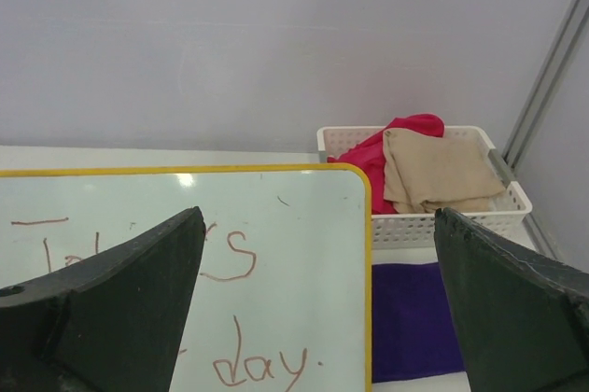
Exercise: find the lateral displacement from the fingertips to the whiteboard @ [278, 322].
left: 1.5 in

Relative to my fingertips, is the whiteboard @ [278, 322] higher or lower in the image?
lower

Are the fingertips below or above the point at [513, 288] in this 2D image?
above

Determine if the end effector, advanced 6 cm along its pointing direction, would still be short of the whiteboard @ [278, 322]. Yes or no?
no

